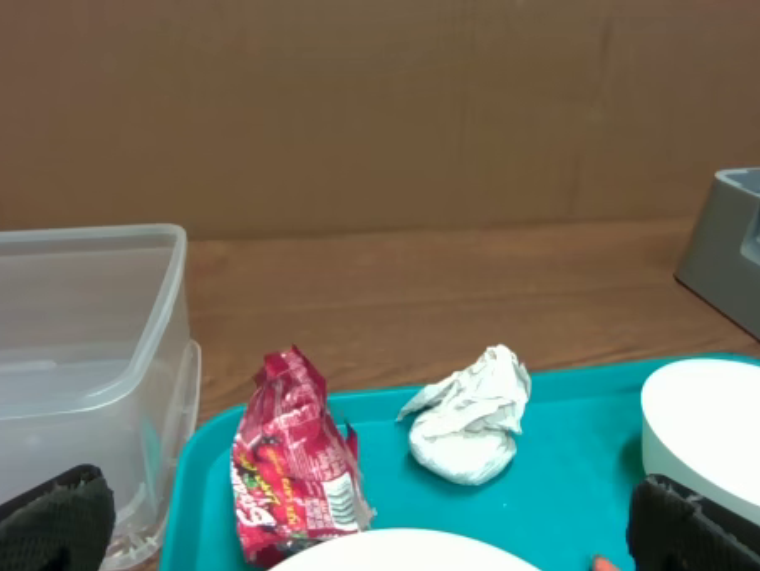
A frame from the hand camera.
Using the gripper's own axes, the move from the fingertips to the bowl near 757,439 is 22 cm right, 13 cm down and 17 cm forward.
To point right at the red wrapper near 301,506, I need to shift 3 cm left and 13 cm down.
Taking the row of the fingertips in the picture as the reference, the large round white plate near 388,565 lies below it.
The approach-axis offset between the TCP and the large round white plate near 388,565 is 10 cm.
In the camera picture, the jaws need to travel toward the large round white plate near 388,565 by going down.
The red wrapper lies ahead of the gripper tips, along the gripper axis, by 12 cm.
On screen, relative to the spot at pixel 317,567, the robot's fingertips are higher.
